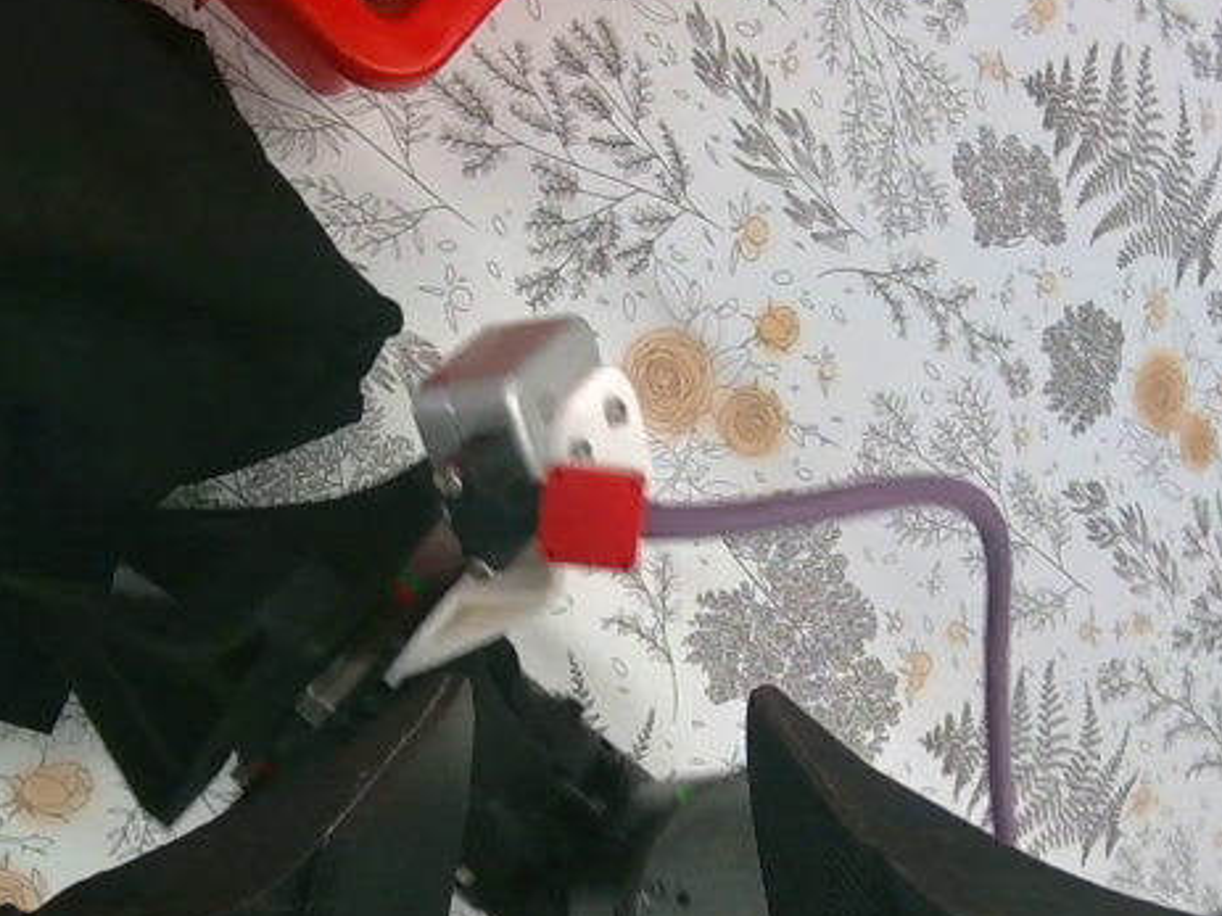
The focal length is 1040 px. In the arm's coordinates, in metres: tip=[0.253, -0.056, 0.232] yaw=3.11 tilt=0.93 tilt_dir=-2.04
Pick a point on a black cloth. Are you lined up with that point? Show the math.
Black cloth: pixel (69, 307)
Where the gripper would land if lowered straight down: (401, 639)
Error right in the picture ~ -0.061 m
Error up in the picture ~ 0.081 m
Picture right, in the arm's axes = (cos(yaw), sin(yaw)) = (cos(3.11), sin(3.11)) = (-1.000, 0.032)
Picture up, in the arm's axes = (-sin(yaw), cos(yaw)) = (-0.032, -1.000)
Move = error right * picture right + error up * picture up = -0.061 * (-1.000, 0.032) + 0.081 * (-0.032, -1.000) = (0.058, -0.083) m
Goal = tip + move = (0.253, -0.056) + (0.058, -0.083) = (0.311, -0.139) m
Length of the move = sqrt(0.058**2 + (-0.083)**2) = 0.101 m
Lined up (within 0.02 m)? 0.101 >= 0.02, so no
